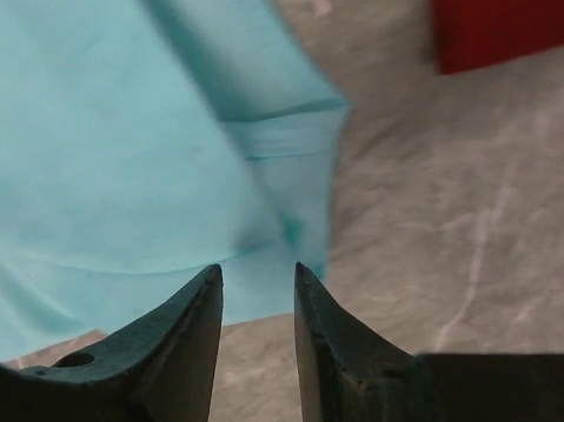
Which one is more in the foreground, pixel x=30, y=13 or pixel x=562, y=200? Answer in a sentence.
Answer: Pixel x=30, y=13 is closer.
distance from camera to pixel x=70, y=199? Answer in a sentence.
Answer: It's roughly 19.5 centimeters from the lens.
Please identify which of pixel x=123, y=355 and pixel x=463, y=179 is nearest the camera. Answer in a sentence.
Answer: The closer one is pixel x=123, y=355.
